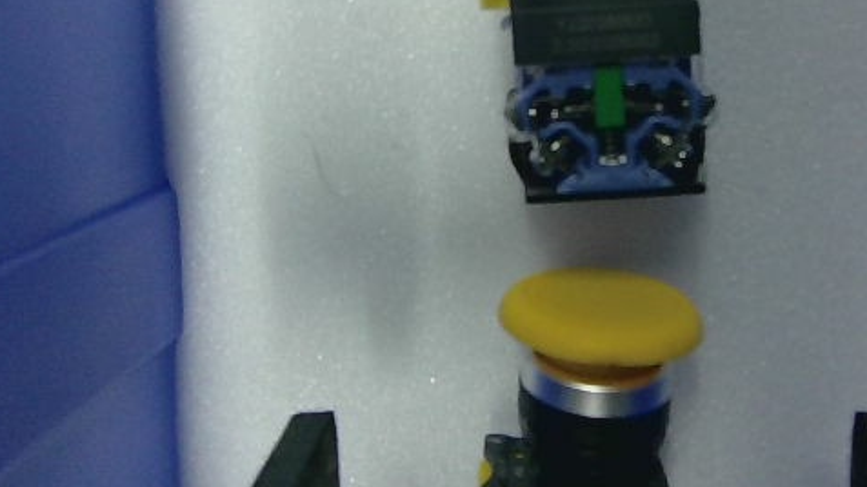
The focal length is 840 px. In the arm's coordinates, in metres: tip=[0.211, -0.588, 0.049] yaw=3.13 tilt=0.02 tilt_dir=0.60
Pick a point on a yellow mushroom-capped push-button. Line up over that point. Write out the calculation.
Yellow mushroom-capped push-button: pixel (600, 353)
Spot straight below the gripper: (602, 428)
Error right in the image ≈ -0.001 m
Error up in the image ≈ 0.018 m
Image right, in the arm's axes = (cos(yaw), sin(yaw)) = (cos(3.13), sin(3.13)) = (-1.000, 0.012)
Image up, in the arm's axes = (-sin(yaw), cos(yaw)) = (-0.012, -1.000)
Move = error right * image right + error up * image up = -0.001 * (-1.000, 0.012) + 0.018 * (-0.012, -1.000) = (0.001, -0.018) m
Target = tip + move = (0.211, -0.588) + (0.001, -0.018) = (0.212, -0.606) m
Length of the move = sqrt(0.001^2 + (-0.018)^2) = 0.018 m
Lined up already (within 0.02 m)? 0.018 < 0.02, so yes
